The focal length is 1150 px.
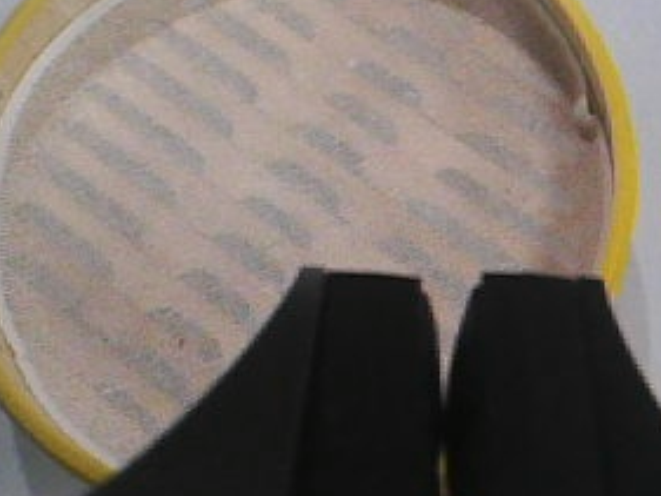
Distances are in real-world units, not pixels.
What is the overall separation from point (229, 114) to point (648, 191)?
15.4 centimetres

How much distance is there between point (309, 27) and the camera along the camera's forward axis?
0.421m

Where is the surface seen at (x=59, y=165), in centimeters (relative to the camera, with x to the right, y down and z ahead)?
(-9.6, -3.0, 42.3)

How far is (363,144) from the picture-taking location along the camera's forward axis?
403 mm

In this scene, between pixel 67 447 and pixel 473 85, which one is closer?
pixel 67 447

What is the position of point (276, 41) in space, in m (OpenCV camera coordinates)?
(-0.020, -0.076, 0.422)

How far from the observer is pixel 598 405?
0.095 m

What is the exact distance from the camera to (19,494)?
417 millimetres

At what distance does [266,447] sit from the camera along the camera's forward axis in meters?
0.087

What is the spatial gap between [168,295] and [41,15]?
0.106 meters

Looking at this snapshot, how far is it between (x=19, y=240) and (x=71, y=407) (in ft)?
0.213

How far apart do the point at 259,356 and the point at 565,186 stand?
298 mm

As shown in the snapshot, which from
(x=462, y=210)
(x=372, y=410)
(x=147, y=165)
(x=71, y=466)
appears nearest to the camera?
(x=372, y=410)

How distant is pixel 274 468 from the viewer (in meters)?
0.084

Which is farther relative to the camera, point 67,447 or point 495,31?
point 495,31

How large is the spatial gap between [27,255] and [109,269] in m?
0.029

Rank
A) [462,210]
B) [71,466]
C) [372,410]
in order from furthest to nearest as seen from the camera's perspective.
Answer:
[462,210], [71,466], [372,410]

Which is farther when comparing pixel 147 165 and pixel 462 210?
pixel 147 165

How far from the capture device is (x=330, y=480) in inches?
3.44

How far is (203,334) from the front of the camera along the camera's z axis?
39.3cm

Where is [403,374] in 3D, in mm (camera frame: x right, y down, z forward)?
(6, 11, 100)

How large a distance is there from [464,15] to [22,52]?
0.507 feet

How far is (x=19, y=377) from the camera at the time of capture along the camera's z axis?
377mm
